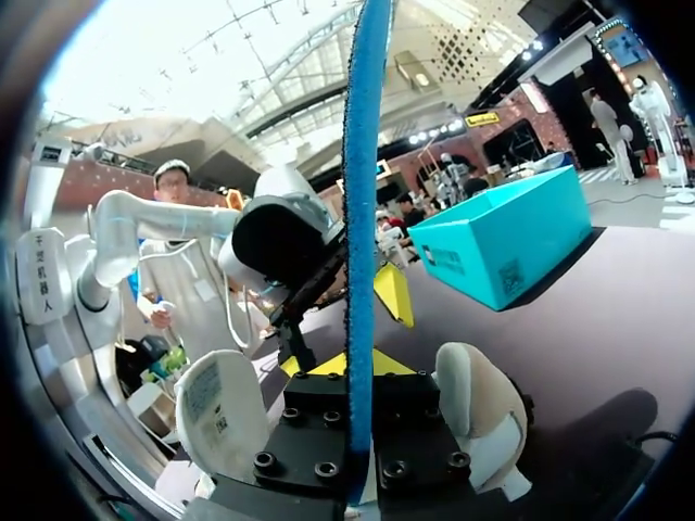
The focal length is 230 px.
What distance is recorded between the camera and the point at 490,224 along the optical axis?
26.8cm

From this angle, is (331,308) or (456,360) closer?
(456,360)

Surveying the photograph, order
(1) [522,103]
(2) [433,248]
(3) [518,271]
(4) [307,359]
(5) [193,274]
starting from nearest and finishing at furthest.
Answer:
1. (4) [307,359]
2. (3) [518,271]
3. (2) [433,248]
4. (5) [193,274]
5. (1) [522,103]

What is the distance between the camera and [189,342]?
711 mm

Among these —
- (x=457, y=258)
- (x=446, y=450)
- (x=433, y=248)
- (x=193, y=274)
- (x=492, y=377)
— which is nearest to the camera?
(x=446, y=450)

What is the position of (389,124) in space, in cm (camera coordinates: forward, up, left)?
(590.0, 429.9, -79.8)

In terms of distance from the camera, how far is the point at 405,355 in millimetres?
320

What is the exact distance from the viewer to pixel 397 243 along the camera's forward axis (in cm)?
262.6

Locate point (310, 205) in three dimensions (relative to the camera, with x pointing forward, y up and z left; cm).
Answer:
(27.0, 7.6, 6.5)

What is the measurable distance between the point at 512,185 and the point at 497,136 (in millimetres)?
6451

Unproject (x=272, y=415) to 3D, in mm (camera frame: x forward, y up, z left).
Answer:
(297, -243, 149)

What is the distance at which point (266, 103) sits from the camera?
13.565ft

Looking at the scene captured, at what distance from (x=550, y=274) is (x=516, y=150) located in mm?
6577

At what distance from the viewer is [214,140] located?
155.87 inches

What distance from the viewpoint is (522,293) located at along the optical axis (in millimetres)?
286

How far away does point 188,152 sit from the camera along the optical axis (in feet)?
11.789

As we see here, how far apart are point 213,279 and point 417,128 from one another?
23.762ft

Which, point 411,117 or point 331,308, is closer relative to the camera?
point 331,308

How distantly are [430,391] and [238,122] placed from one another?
6130 mm

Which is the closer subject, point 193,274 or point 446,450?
point 446,450

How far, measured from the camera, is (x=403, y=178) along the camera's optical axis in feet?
22.225

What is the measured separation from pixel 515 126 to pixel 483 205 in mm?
6502

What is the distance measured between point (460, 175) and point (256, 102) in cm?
485.0
